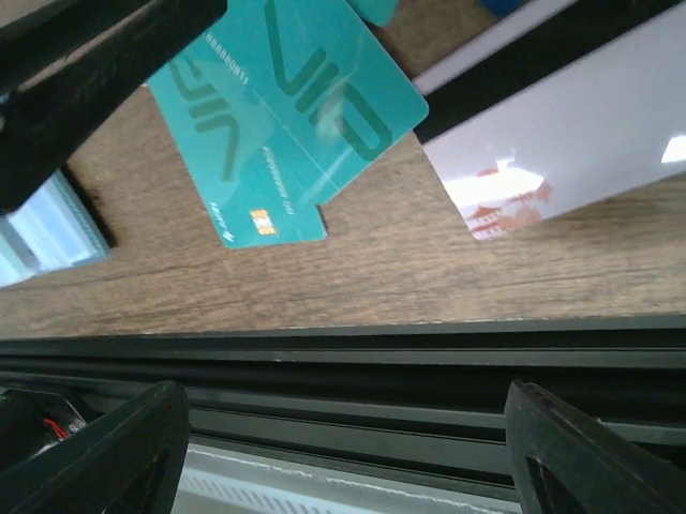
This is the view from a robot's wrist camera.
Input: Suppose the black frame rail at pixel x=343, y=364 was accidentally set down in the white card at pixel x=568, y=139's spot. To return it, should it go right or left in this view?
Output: left
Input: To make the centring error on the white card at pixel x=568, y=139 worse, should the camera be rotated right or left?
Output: left
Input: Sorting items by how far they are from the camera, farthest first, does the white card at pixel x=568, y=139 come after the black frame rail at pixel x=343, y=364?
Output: yes
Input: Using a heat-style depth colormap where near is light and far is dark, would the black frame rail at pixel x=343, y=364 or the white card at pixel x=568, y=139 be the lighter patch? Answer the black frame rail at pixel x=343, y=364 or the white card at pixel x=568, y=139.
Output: the white card
